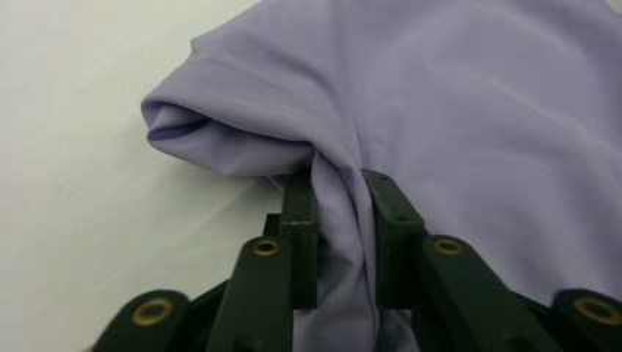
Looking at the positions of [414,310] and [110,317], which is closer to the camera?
[414,310]

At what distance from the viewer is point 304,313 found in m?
0.08

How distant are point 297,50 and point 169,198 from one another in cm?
6.6

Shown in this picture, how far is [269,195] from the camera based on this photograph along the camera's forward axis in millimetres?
97

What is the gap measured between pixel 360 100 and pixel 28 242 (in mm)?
117

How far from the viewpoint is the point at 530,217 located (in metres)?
0.09

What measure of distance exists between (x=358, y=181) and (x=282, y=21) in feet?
0.18

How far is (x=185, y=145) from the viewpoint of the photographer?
86 mm

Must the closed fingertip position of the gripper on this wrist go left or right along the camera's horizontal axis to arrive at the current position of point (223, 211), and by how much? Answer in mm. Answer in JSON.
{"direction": "left", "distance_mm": 40}

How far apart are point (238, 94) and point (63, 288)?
8.1 centimetres

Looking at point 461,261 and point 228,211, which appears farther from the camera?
point 228,211

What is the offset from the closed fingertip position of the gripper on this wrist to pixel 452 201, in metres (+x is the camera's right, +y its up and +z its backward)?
(0.033, 0.000, 0.018)

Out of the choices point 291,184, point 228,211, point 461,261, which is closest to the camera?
point 461,261

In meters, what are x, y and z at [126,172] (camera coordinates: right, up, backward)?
(-0.065, 0.002, -0.113)

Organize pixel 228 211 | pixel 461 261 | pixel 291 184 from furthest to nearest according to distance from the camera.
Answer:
pixel 228 211
pixel 291 184
pixel 461 261

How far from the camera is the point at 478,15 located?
13.8cm

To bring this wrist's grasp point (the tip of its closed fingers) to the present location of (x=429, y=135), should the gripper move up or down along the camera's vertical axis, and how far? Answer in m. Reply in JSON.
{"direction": "up", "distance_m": 0.021}

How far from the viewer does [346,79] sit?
0.348 ft

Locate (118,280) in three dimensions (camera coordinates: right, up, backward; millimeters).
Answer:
(-60, -33, -99)

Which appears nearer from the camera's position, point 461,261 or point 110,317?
point 461,261

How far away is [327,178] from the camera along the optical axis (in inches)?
3.46

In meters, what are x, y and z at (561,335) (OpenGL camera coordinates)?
(0.044, -0.028, -0.055)

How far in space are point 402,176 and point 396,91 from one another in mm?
32

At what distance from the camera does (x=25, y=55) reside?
0.421 feet

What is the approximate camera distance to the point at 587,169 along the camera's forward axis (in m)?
0.10

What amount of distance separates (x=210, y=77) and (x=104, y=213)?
2.41 inches

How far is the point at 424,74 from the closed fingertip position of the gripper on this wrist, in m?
0.06
